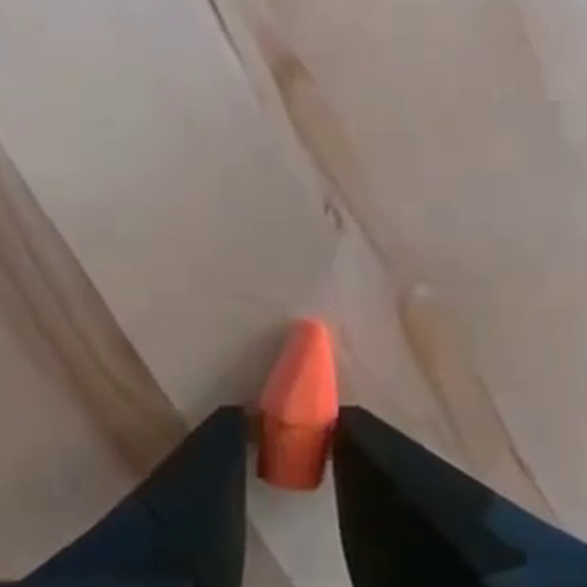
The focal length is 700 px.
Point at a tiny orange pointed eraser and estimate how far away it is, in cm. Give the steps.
Location: (296, 393)
Edge pixels: (295, 322), (295, 489)
Size in the image = 489 - 322 = 167 px
Physical size ≈ 2.4 cm
Depth = focal length × physical size / size in the image = 700 × 2.4 / 167 = 10.1 cm
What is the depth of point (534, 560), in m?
0.060
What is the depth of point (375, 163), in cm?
10.2
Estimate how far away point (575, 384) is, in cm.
10.9
